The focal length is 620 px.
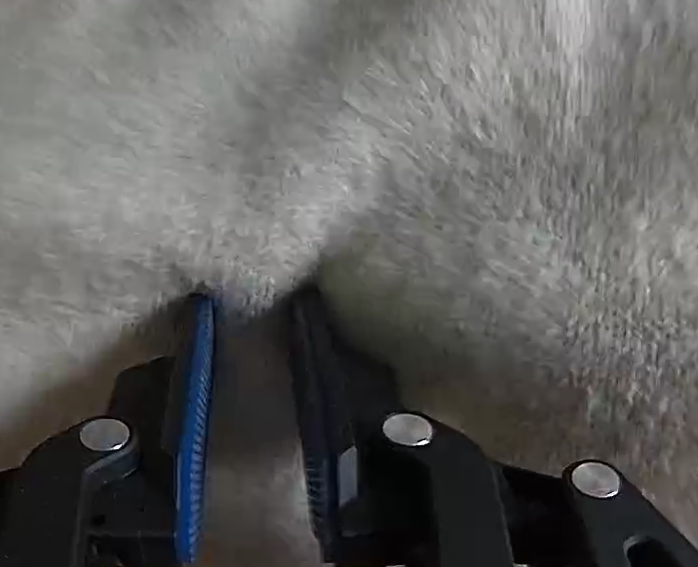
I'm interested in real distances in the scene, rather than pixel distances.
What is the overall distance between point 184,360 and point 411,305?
4.3 centimetres

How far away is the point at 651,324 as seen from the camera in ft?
0.355

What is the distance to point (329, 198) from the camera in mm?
123

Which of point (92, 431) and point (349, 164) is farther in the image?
point (349, 164)

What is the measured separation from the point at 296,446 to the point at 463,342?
3.7 cm

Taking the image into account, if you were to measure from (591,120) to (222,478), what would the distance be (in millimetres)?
104

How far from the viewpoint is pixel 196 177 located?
0.424 ft

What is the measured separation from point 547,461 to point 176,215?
0.091 meters

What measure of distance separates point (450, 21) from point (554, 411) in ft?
0.276

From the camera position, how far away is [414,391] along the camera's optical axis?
11.8cm

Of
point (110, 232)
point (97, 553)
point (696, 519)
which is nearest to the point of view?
point (97, 553)

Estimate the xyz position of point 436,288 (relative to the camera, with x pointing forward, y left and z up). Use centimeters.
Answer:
(11.6, -1.7, -0.1)

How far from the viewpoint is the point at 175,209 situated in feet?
0.419

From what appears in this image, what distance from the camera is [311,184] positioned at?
0.407ft

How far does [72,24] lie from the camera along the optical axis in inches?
5.88

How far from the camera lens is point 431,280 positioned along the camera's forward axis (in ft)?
0.382

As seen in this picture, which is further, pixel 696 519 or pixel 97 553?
pixel 696 519

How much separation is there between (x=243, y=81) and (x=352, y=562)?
0.104 m

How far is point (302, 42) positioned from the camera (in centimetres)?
13.5

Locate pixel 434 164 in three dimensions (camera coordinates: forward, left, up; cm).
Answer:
(12.3, -1.8, 2.3)

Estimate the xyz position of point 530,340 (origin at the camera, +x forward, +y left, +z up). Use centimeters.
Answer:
(11.2, -3.4, -1.1)

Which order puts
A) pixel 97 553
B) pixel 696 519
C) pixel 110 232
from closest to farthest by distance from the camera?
pixel 97 553 → pixel 696 519 → pixel 110 232

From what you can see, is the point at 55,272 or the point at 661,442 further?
the point at 55,272
